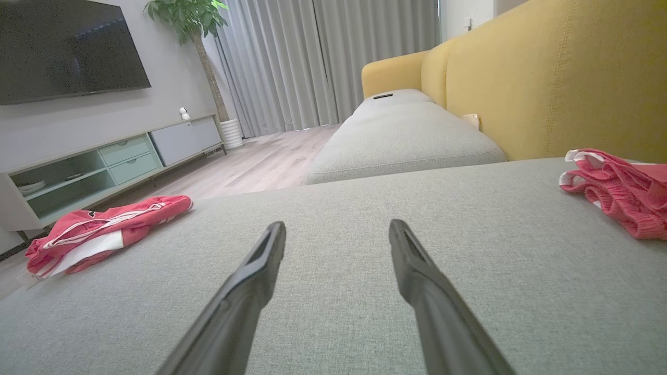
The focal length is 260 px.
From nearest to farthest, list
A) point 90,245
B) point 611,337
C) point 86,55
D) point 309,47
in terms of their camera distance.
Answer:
point 611,337
point 90,245
point 86,55
point 309,47

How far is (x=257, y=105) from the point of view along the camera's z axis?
4.021 metres

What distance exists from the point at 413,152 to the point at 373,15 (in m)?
3.444

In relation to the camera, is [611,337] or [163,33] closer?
[611,337]

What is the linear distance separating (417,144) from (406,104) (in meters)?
0.813

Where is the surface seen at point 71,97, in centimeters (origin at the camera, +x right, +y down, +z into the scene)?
(-204.5, -86.6, 189.1)

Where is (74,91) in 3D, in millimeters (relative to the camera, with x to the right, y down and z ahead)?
(-2019, -906, 1891)

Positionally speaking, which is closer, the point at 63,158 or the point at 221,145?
the point at 63,158

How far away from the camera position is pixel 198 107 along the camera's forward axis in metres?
3.325

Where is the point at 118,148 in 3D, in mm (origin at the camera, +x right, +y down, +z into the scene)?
(-1691, -471, 1961)

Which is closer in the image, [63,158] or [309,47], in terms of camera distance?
[63,158]

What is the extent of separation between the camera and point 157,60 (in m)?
2.758

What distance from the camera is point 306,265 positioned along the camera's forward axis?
283 millimetres

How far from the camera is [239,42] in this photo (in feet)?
11.972

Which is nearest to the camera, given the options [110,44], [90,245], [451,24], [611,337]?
[611,337]

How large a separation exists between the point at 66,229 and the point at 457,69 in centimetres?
149.8

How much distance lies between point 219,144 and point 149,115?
2.442ft

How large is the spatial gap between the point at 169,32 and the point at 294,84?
5.309ft

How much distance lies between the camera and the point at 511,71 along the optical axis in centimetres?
64.1

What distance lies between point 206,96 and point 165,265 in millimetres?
3856

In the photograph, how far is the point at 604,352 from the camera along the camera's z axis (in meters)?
0.157

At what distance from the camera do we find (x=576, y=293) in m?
0.195

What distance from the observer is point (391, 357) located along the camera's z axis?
18.6cm
